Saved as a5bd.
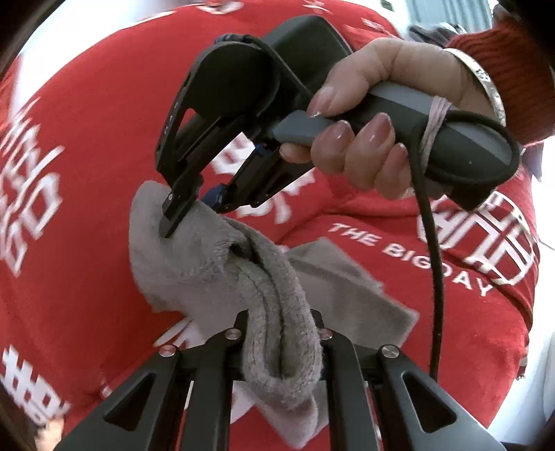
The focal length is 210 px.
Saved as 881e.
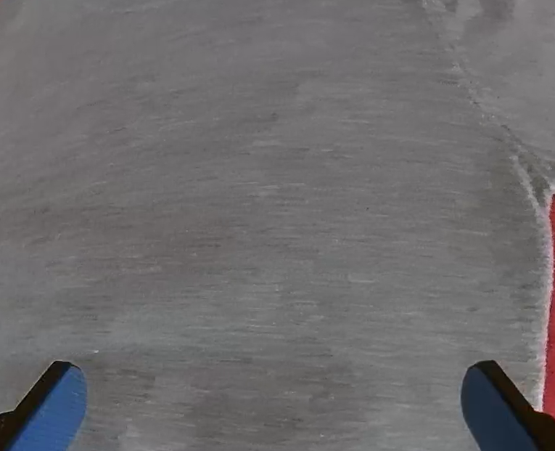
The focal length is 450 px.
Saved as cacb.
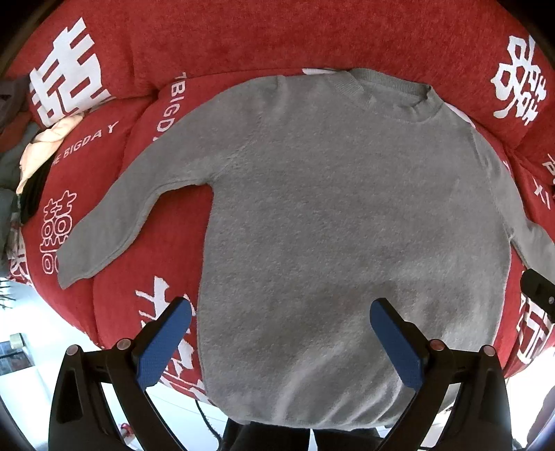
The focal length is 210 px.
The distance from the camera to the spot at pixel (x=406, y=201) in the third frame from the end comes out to 40 cm.
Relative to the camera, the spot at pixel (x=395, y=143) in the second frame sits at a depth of 21 cm.
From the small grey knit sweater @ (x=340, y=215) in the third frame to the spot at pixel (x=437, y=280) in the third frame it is 13 cm.
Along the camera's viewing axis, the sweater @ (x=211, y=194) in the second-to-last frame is 21 cm out.
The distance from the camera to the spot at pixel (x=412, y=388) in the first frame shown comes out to 5 cm.
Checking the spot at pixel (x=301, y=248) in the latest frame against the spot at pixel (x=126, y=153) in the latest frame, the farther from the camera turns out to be the spot at pixel (x=126, y=153) in the latest frame.
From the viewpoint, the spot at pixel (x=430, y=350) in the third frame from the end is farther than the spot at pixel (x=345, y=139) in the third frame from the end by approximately 12 cm.
